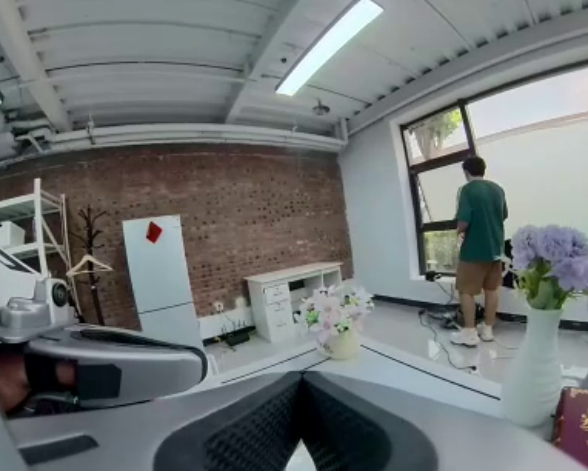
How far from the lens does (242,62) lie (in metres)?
2.076

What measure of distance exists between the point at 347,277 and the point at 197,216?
2.525 metres

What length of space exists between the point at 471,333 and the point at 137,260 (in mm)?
3109

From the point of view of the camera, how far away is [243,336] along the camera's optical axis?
8.770 feet

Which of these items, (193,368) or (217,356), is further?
(217,356)

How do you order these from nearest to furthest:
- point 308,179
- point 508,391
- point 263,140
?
1. point 508,391
2. point 263,140
3. point 308,179

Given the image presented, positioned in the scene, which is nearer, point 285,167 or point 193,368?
point 193,368

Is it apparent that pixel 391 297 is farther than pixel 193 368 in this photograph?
Yes

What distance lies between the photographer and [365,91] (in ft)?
9.032

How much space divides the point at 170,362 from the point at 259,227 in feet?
10.224

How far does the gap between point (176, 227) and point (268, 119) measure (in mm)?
2156

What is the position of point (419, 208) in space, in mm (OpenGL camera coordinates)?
(1756, 409, -3020)

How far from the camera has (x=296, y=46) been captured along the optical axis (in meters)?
1.935

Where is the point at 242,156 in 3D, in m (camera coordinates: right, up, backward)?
(-0.719, 1.109, -3.180)

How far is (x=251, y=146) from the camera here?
10.662 ft

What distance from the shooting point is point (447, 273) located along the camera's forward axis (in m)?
2.668

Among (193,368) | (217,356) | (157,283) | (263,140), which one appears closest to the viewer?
(193,368)

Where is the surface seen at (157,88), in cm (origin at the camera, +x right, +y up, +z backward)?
(-148.4, 162.6, -217.5)

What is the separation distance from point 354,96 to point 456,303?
2.958m

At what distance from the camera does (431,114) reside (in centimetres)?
266.3

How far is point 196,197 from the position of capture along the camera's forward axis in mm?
2843

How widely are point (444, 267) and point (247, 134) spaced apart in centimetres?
315.0

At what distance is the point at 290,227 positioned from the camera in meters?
3.424
